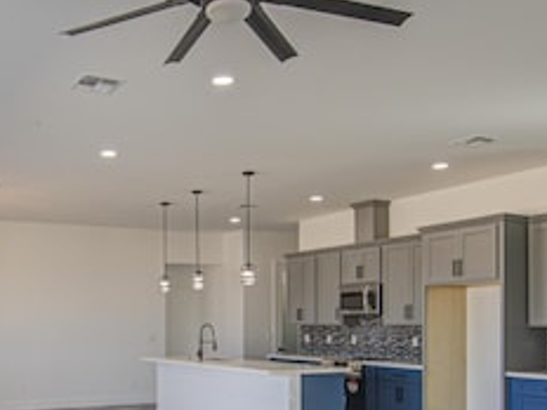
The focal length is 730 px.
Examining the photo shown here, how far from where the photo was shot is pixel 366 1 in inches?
144

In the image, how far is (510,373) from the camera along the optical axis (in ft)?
24.1

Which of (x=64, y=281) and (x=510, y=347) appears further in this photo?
(x=64, y=281)

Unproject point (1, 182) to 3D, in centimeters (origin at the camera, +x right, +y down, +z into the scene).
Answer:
(-293, -25, 748)

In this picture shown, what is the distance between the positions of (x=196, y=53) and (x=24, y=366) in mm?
7300

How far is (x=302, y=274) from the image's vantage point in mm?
10315

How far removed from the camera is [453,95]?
524 cm

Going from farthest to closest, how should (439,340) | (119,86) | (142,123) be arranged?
1. (439,340)
2. (142,123)
3. (119,86)

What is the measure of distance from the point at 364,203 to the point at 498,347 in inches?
96.2

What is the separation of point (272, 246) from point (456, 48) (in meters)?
8.38

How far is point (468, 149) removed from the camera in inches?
270

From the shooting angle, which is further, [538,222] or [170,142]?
[538,222]

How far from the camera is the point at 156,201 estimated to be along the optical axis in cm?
907

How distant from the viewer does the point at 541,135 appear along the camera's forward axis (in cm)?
647

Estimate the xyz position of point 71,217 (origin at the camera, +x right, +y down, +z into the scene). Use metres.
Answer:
(-2.89, 0.18, 10.09)

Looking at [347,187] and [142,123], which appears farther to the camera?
[347,187]

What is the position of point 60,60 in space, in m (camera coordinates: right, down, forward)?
(-1.24, -0.84, 4.14)

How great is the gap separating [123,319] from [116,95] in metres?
6.72

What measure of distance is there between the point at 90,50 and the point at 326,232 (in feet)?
22.7

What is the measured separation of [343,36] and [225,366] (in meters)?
4.88

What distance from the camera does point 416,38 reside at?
4175 mm

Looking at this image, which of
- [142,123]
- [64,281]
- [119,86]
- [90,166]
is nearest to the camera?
[119,86]

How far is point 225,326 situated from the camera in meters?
12.1
